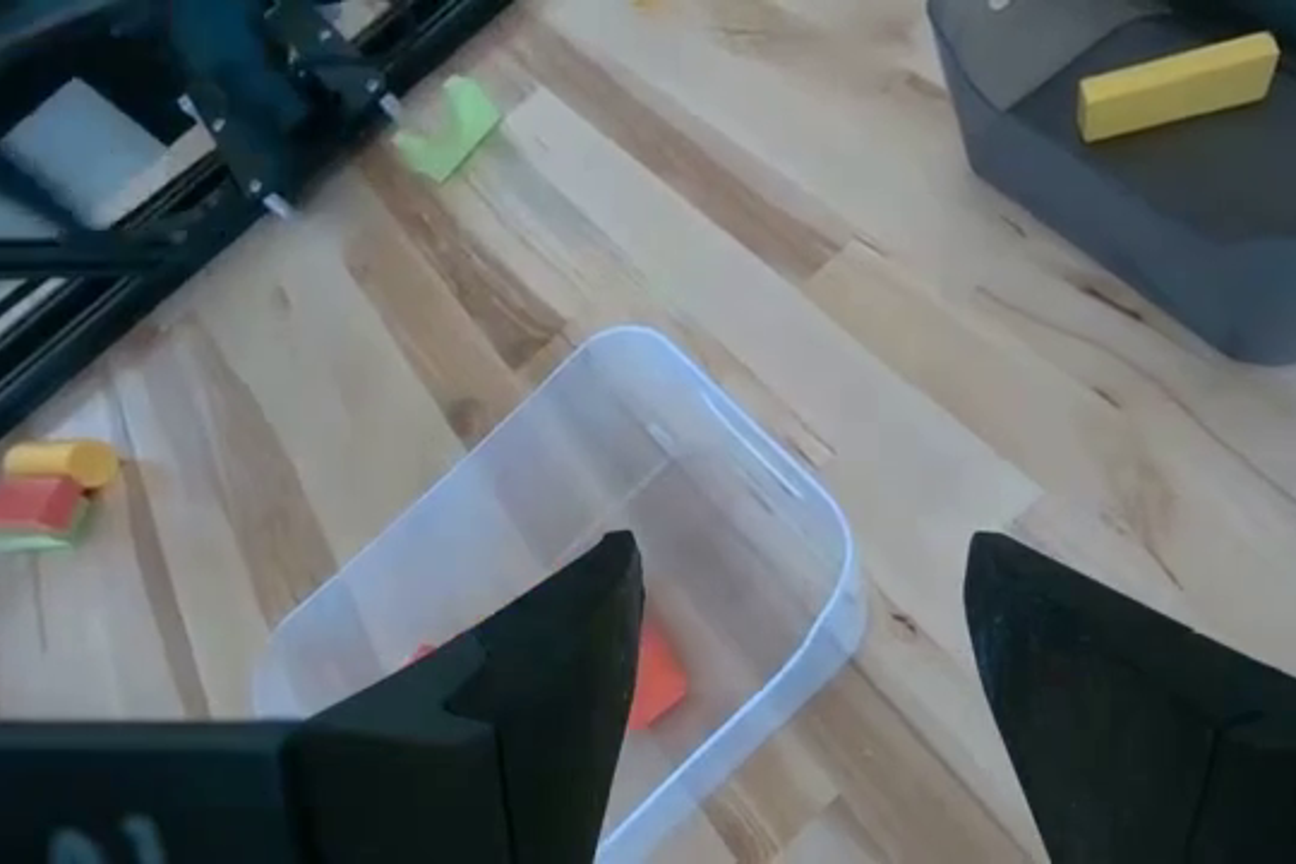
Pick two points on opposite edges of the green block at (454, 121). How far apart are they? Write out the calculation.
Real size ≈ 7.2 cm
Edge pixels: (410, 168), (483, 92)
Apparent size = √((483 - 410)² + (168 - 92)²) = 105 px
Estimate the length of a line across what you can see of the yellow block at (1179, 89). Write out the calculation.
Real size ≈ 2.6 cm
Edge pixels: (1170, 55), (1186, 116)
Apparent size = √((1186 - 1170)² + (116 - 55)²) = 63 px
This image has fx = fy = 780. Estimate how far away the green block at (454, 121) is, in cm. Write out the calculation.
Distance = focal length × real size / apparent size = 780 × 7.2 / 105 = 53.5 cm
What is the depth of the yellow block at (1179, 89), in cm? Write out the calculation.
Distance = focal length × real size / apparent size = 780 × 2.6 / 63 = 32.2 cm
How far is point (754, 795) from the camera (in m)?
0.283
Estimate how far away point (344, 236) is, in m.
0.518
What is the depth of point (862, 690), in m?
0.287
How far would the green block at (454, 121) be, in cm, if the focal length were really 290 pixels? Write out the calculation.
Distance = focal length × real size / apparent size = 290 × 7.2 / 105 = 19.9 cm
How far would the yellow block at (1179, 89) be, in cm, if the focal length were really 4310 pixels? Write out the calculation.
Distance = focal length × real size / apparent size = 4310 × 2.6 / 63 = 177.9 cm
